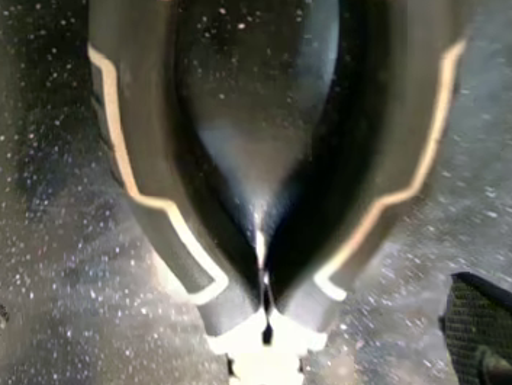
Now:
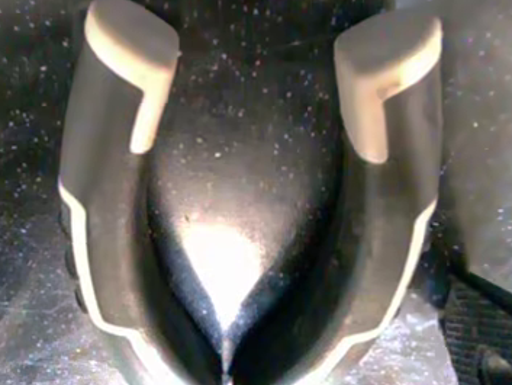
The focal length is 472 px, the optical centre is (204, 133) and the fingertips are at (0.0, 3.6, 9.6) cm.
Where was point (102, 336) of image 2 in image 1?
[139, 220]
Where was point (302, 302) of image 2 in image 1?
[332, 180]
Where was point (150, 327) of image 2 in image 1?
[185, 200]
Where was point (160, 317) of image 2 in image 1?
[194, 192]
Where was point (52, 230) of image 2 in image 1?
[85, 119]
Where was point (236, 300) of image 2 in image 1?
[268, 187]
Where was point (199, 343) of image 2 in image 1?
[233, 229]
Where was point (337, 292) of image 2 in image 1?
[366, 154]
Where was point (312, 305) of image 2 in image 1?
[342, 179]
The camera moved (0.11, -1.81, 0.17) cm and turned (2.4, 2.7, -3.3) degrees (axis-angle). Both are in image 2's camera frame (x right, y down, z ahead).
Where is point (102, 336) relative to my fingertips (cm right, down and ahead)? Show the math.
Match in image 1: (139, 220)
Lens distortion: small
With the camera's turn undone = (139, 220) rotated by (-2.4, -2.7, 3.3) degrees = (110, 237)
Parallax in y = 237 − 336 = -99 px
Pixels from centre = 237 − 133 = 104 px
Depth = (focal length × move down − pixels from centre × move ahead) / parallax = (472 × (-1.81) − 104 × 0.17) / (-99) = (-854.32 − 17.68) / (-99) = -872 / (-99) = 8.8 cm
Right of the camera = (x − centre x) × depth / focal length = (102 − 204) × 8.8 / 472 = -1.9 cm
Down from the camera = (y − centre y) × depth / focal length = (336 − 133) × 8.8 / 472 = 3.8 cm
Offset = (right, down, depth) − fingertips = (-1.9, 3.8, 8.8) − (0.0, 3.6, 9.6) = (-1.9, 0.2, -0.8) cm
If I closed now, would that point be between the fingertips? yes
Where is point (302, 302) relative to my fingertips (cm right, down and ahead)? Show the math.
Match in image 1: (332, 180)
Lens distortion: small
With the camera's turn undone = (332, 180) rotated by (-2.4, -2.7, 3.3) degrees = (306, 206)
Parallax in y = 206 − 302 = -96 px
Pixels from centre = 206 − 133 = 73 px
Depth = (focal length × move down − pixels from centre × move ahead) / parallax = (472 × (-1.81) − 73 × 0.17) / (-96) = (-854.32 − 12.41) / (-96) = -866.73 / (-96) = 9.0 cm
Right of the camera = (x − centre x) × depth / focal length = (302 − 204) × 9.0 / 472 = 1.9 cm
Down from the camera = (y − centre y) × depth / focal length = (302 − 133) × 9.0 / 472 = 3.2 cm
Offset = (right, down, depth) − fingertips = (1.9, 3.2, 9.0) − (0.0, 3.6, 9.6) = (1.9, -0.4, -0.6) cm
If I closed now, would that point be between the fingertips? yes
